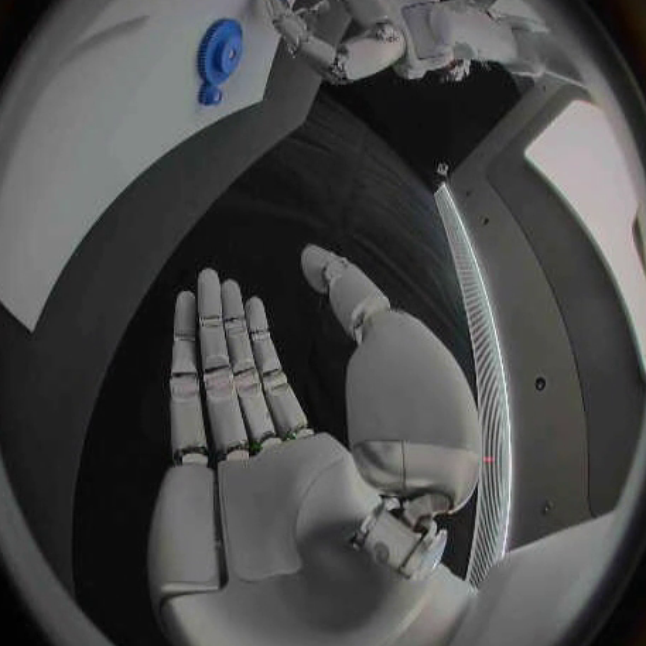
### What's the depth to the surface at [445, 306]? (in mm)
about 1383 mm

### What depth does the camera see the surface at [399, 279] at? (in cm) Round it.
about 106 cm

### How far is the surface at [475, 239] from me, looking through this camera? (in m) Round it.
about 1.77 m

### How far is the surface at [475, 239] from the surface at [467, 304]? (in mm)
about 717 mm

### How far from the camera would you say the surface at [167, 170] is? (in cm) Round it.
about 13 cm

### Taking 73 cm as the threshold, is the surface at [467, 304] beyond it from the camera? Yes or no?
yes

